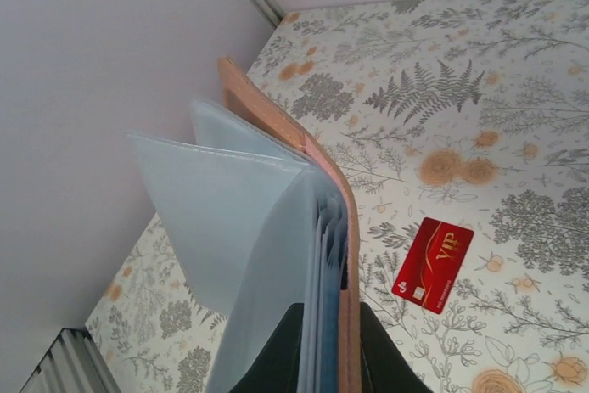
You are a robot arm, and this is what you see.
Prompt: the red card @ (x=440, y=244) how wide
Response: Around 5.1 centimetres, I'd say.

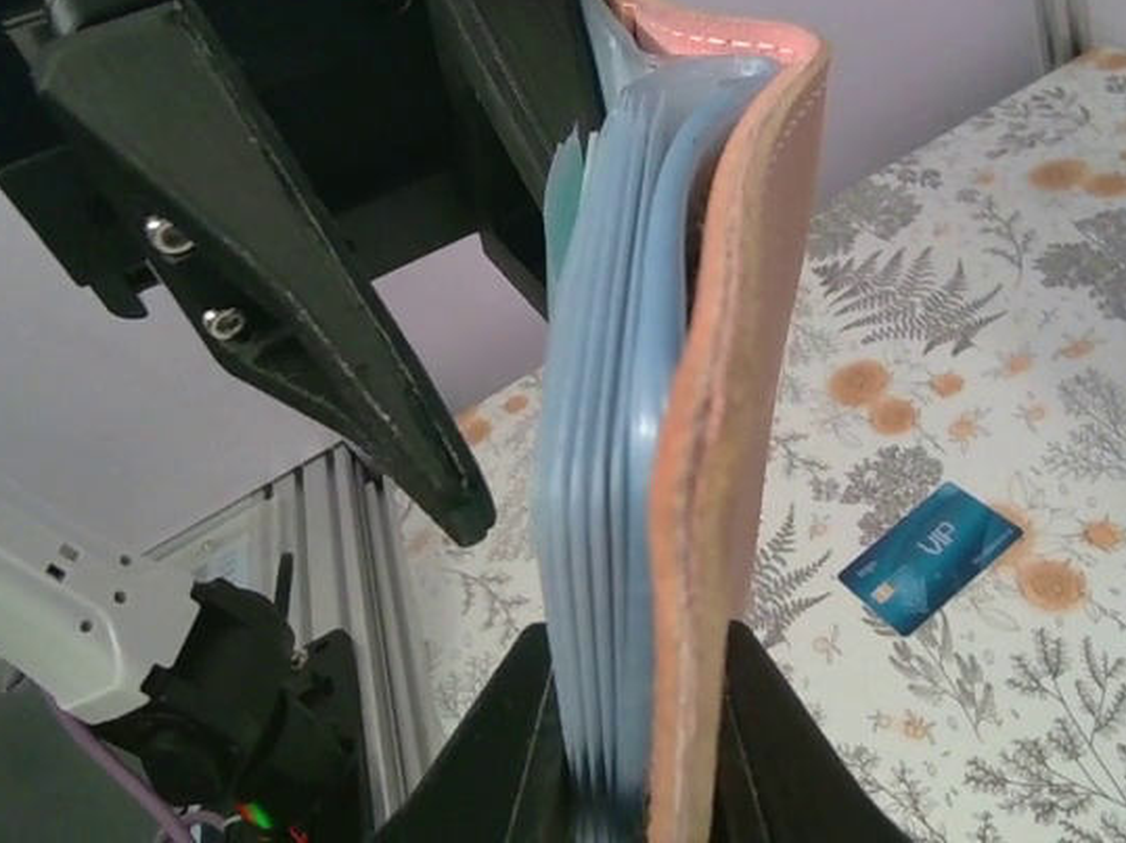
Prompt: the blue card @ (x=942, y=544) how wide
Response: Around 4.9 centimetres, I'd say.

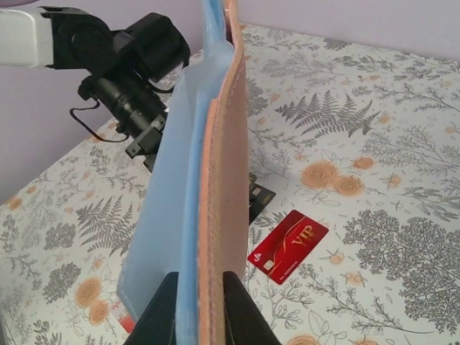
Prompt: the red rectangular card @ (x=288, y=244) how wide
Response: Around 5.0 centimetres, I'd say.

